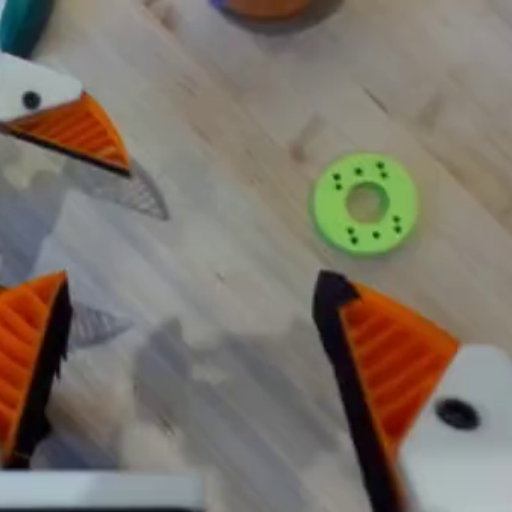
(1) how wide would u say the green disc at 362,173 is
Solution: 8.8 cm
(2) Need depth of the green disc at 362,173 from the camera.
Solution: 47.4 cm
